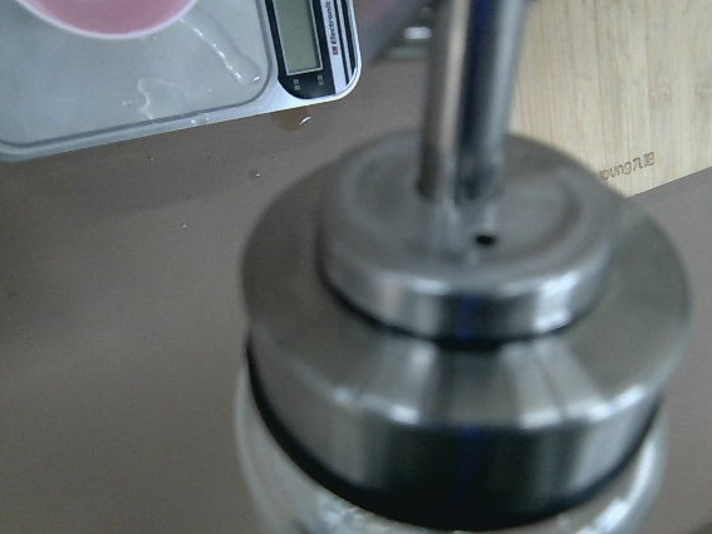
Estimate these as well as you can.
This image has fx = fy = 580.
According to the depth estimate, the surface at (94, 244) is 13.0 inches from the camera.
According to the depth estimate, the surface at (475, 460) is 6.1 inches from the camera.
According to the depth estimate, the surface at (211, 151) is 13.4 inches from the camera.
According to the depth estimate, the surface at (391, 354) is 6.4 inches from the camera.
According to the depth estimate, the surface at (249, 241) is 14.1 inches from the camera.
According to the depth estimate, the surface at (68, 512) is 14.2 inches from the camera.
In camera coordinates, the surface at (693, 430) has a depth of 22.3 inches.
